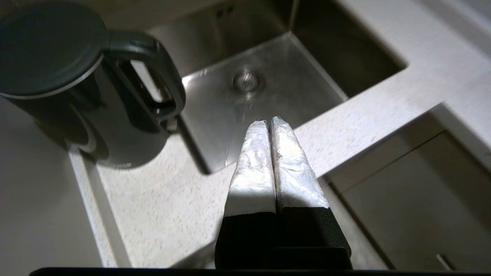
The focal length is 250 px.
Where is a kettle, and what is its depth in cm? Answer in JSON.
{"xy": [70, 81], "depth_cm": 25.6}
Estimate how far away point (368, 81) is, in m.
0.640
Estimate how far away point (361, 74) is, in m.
0.648
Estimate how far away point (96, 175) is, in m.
0.437
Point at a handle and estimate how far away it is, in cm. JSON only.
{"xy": [133, 46], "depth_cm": 27.6}
